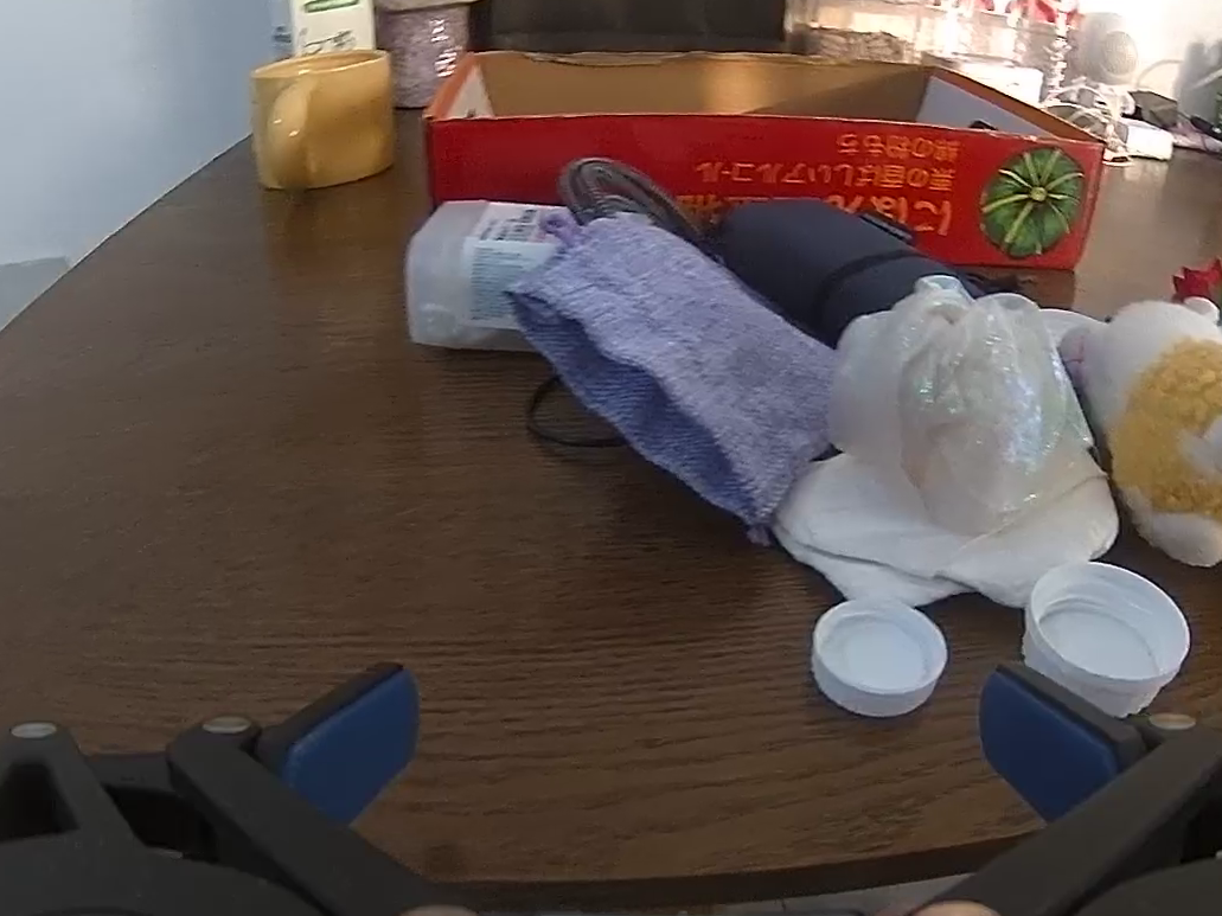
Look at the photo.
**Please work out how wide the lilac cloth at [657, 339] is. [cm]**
Approx. 8.8 cm.

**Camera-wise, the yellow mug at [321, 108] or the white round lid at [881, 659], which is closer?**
The white round lid.

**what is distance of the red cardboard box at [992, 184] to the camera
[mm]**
Approx. 394 mm.

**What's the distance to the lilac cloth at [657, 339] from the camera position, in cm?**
Approx. 22.6 cm.

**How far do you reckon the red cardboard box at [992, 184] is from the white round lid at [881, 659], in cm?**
Approx. 28.7 cm.

